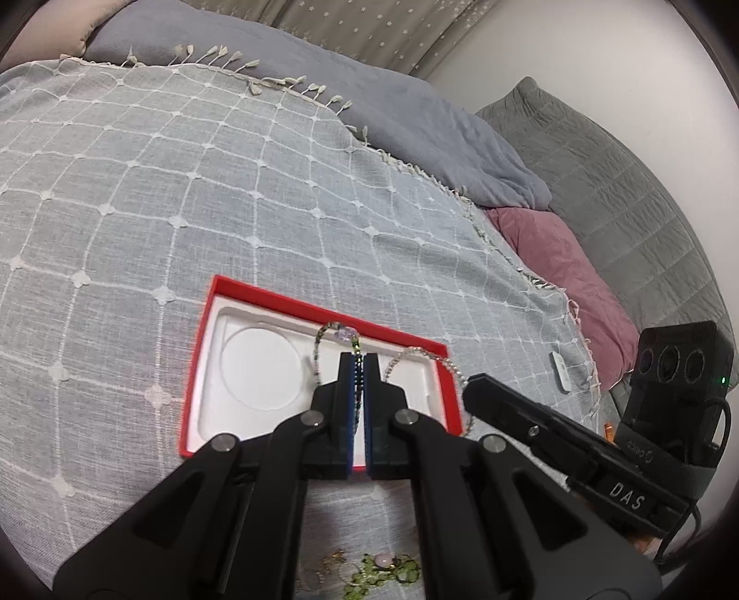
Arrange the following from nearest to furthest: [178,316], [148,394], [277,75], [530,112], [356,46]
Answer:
[148,394]
[178,316]
[277,75]
[530,112]
[356,46]

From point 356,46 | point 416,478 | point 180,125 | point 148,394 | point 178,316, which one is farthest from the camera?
point 356,46

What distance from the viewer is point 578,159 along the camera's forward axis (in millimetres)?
838

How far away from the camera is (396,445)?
71mm

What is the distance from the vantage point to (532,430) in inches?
3.79

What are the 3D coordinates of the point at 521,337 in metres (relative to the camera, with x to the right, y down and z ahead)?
(0.295, 0.084, 0.448)

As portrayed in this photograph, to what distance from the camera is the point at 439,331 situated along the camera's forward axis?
0.318 meters

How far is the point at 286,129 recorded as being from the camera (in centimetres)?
39.3

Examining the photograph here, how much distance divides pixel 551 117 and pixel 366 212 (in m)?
1.300

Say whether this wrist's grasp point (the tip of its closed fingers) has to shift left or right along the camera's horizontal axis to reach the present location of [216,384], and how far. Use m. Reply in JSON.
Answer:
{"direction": "left", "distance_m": 0.069}

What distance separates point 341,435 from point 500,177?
3.316 feet

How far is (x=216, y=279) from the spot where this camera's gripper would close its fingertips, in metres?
0.086

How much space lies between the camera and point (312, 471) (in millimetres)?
66

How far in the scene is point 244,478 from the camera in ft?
0.204

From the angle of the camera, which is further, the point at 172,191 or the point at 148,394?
the point at 172,191

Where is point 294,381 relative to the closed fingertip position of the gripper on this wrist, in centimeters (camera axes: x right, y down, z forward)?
(-3.5, 1.6, 2.1)

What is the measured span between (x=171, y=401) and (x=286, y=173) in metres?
0.290

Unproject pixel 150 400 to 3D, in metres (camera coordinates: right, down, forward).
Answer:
(-0.121, 0.064, 0.125)

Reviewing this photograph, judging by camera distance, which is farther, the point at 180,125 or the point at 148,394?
the point at 180,125

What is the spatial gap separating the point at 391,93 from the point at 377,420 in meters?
1.044

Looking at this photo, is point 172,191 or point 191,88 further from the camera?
point 191,88

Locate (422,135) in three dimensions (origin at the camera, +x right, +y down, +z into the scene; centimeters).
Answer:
(19.6, -46.8, 75.0)

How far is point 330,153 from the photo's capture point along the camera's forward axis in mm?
430

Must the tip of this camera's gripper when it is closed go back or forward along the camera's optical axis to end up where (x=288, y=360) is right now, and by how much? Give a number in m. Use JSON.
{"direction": "forward", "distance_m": 0.025}

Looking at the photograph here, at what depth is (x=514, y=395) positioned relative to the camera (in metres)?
0.109

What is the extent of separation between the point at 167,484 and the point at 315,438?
4.5 cm

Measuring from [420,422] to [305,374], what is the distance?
3.78 inches
